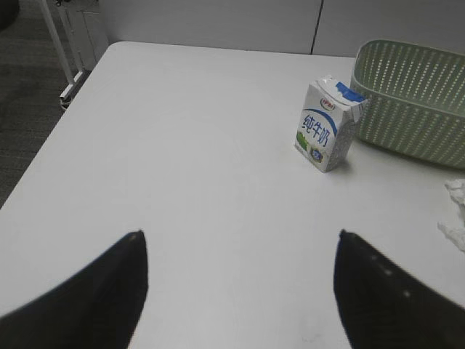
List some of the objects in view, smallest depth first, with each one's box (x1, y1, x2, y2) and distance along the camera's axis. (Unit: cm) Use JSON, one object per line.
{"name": "milk carton", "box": [295, 76, 368, 172], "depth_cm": 42.9}
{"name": "green plastic basket", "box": [351, 40, 465, 169], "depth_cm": 58.7}

